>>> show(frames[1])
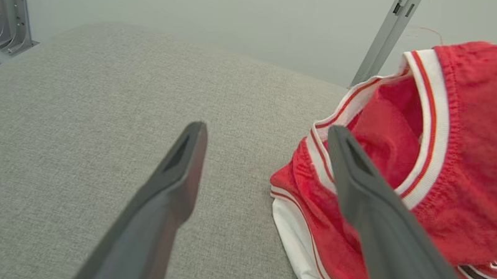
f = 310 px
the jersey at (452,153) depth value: 17.0 cm.
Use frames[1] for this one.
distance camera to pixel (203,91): 38.9 cm.
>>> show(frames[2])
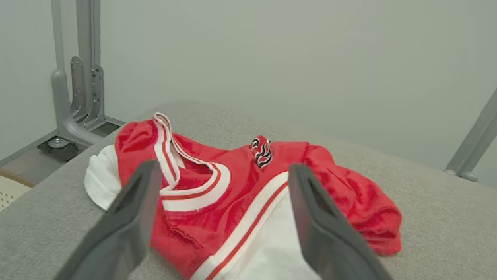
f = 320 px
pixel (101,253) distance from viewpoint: 6.3 cm.
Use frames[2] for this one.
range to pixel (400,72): 70.6 cm.
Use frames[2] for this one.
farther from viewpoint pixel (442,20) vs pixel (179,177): Pixel (442,20).
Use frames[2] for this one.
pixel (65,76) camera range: 75.3 cm.
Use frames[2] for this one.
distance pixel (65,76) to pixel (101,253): 82.9 cm.
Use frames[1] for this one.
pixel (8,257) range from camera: 20.8 cm.
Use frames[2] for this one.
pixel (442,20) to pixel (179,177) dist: 62.7 cm.
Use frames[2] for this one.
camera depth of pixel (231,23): 73.7 cm.
